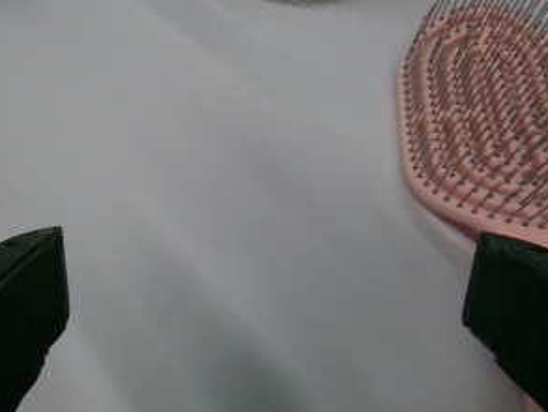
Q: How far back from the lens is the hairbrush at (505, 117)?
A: Approx. 179 millimeters
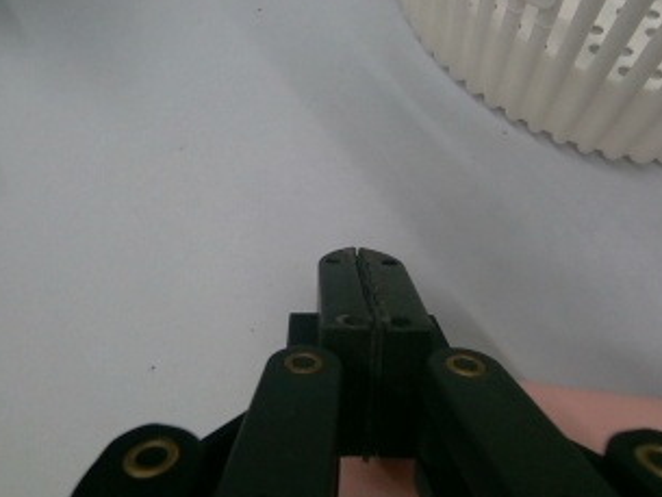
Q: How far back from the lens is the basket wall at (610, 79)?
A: Approx. 111 millimeters
